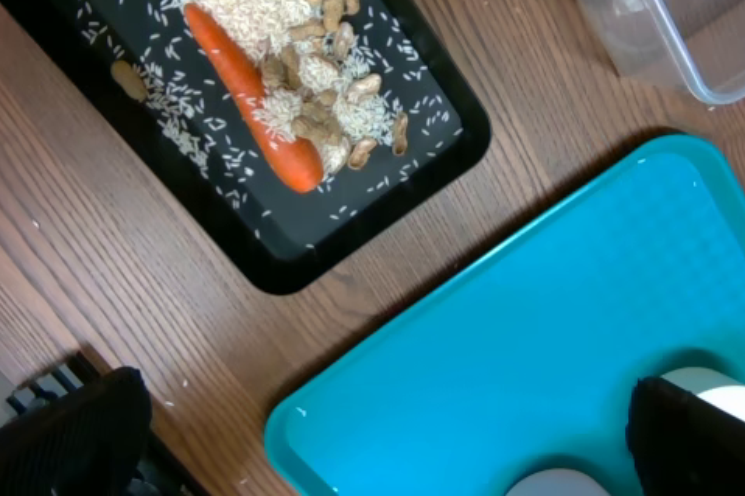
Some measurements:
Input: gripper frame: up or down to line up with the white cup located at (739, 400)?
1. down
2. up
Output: 1
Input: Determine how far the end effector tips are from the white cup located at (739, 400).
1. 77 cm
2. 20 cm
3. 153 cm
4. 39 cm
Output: 4
